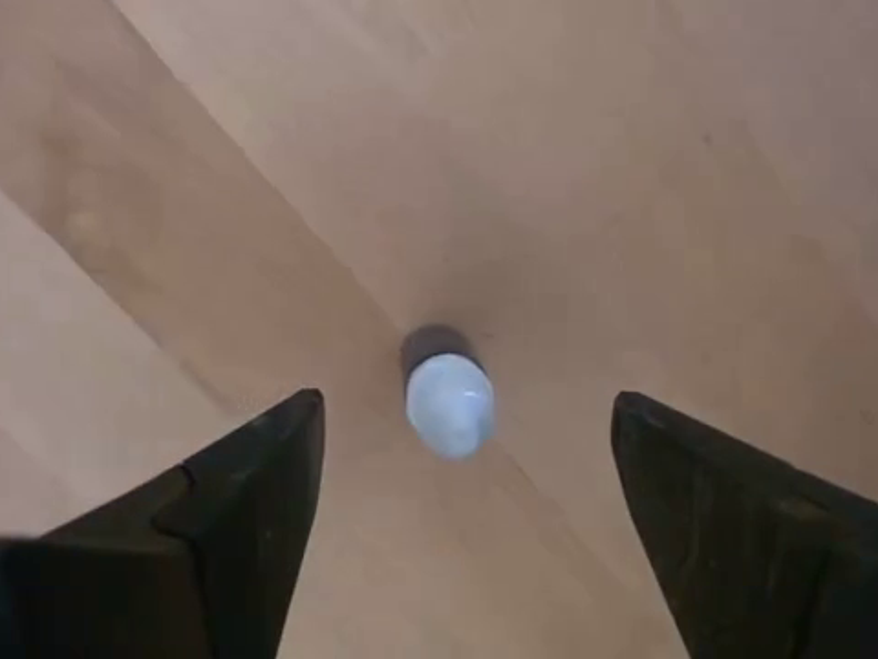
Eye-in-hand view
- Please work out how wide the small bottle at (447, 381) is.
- The real-world width of the small bottle at (447, 381) is close to 1.8cm.
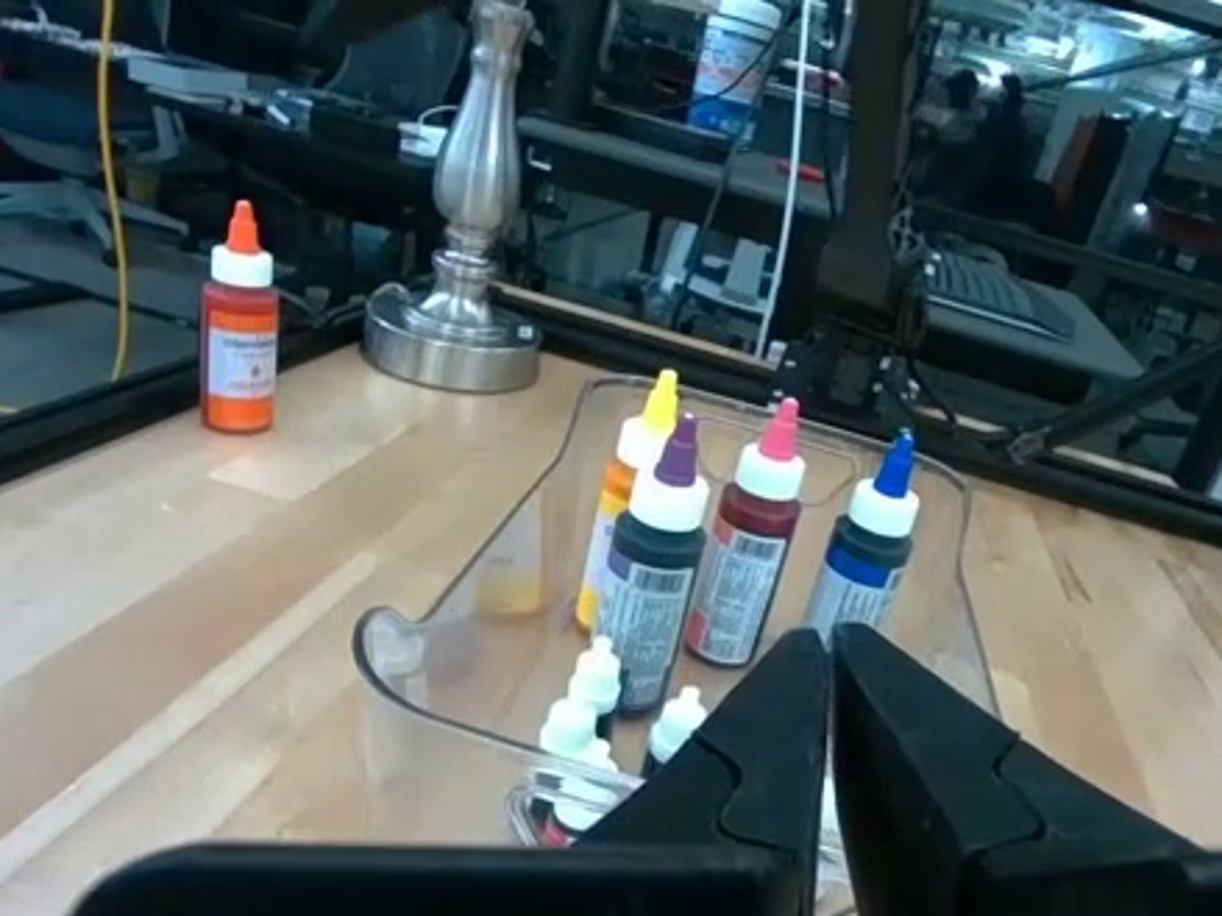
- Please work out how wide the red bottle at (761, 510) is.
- The real-world width of the red bottle at (761, 510) is close to 3.3cm.
